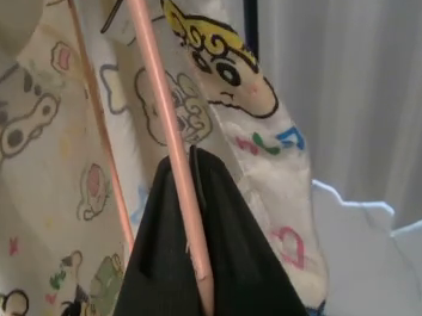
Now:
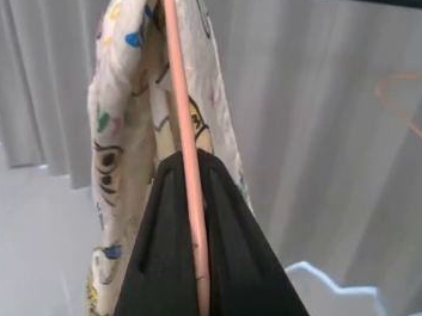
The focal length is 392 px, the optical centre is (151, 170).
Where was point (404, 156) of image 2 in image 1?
out of view
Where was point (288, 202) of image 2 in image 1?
[412, 151]
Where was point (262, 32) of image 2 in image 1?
out of view
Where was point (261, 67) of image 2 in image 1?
out of view
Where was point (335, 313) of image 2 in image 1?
out of view
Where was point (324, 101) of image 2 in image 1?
out of view
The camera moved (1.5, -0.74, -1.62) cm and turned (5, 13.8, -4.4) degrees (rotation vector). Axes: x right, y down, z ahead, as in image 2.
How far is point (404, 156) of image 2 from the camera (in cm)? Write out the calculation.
In image 1: out of view, so can't triangulate
Estimated depth: about 105.8 cm
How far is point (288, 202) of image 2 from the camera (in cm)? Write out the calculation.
In image 1: (412, 151)
Lens distortion: small
Corrected for the turn = (412, 151) rotated by (-5, -13.8, 4.4) degrees = (292, 200)
Disparity in x = 292 - 288 = 4 px, too small to triangulate
Estimated depth: about 132.3 cm
